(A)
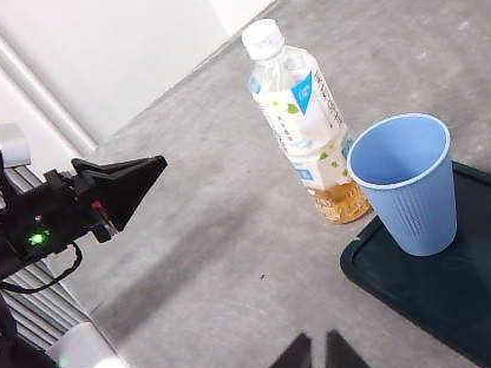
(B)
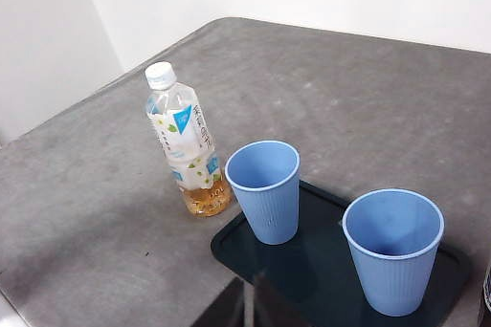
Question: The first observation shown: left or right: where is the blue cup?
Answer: Right.

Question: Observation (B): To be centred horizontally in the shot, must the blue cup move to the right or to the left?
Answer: Left.

